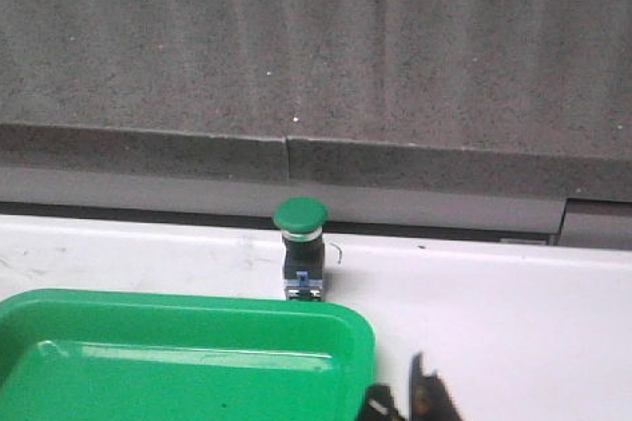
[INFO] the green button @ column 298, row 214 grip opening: 0.036 m.
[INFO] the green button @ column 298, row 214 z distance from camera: 0.461 m.
